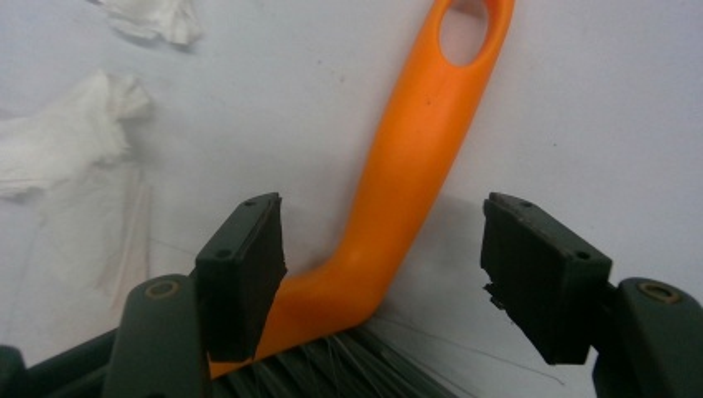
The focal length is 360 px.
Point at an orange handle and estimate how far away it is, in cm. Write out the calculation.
Location: (329, 299)
Edges: (365, 168), (431, 203)
Span in the image = √((431 − 365)² + (203 − 168)²) = 75 px
Physical span ≈ 2.2 cm
Depth = focal length × physical span / span in the image = 360 × 2.2 / 75 = 10.6 cm
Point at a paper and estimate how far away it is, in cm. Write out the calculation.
Location: (145, 19)
Edges: (111, 22), (198, 22)
Span in the image = 198 − 111 = 87 px
Physical span ≈ 2.6 cm
Depth = focal length × physical span / span in the image = 360 × 2.6 / 87 = 10.8 cm
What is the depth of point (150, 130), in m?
0.116
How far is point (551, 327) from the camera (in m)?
0.070
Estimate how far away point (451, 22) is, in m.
0.112
